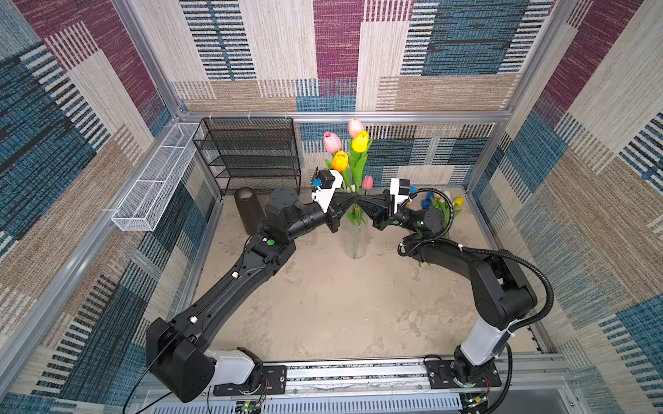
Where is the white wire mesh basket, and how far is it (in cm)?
(140, 207), 71.4 cm
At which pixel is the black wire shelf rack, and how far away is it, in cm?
(259, 155), 113.0 cm
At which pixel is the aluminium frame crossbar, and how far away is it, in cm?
(501, 116), 99.2 cm
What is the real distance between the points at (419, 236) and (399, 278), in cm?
31.6
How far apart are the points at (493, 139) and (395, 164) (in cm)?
39.9
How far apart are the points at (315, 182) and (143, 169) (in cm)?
55.3
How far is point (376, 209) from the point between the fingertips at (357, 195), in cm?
8.4
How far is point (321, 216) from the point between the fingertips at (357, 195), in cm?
11.6
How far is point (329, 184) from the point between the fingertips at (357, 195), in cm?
12.5
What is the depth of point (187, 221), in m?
1.011
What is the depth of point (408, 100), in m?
0.959
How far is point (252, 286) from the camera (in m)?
0.500
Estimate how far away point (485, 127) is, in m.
1.055
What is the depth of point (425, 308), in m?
0.881
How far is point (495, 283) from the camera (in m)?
0.496
